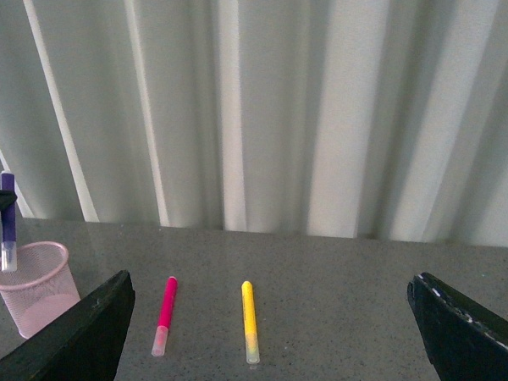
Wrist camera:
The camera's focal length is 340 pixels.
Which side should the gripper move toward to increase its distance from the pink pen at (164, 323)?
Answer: right
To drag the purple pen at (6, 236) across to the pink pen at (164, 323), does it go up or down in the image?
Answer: down
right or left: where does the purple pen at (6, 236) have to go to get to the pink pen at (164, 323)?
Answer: right
